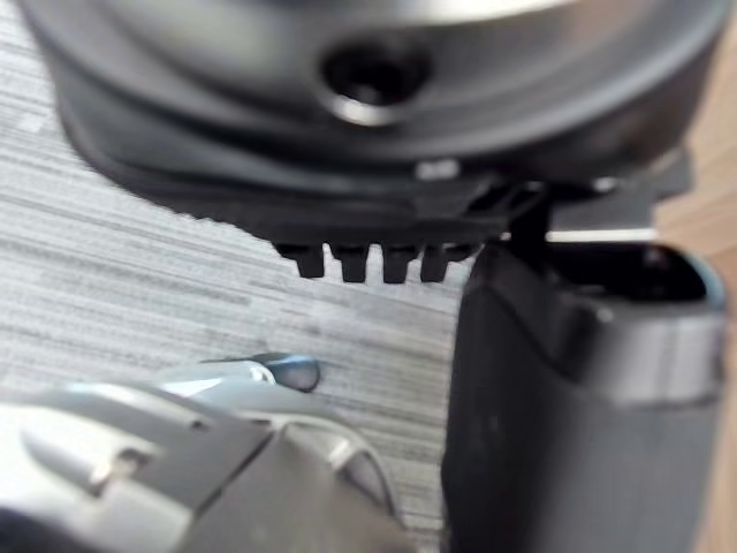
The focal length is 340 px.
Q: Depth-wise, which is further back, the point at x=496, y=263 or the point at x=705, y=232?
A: the point at x=705, y=232
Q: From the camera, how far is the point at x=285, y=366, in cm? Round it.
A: approximately 51 cm
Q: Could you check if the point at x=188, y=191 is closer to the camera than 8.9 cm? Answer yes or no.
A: yes
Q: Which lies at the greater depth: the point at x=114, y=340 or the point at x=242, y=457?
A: the point at x=114, y=340
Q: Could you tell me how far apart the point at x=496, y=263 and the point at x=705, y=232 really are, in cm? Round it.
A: approximately 58 cm
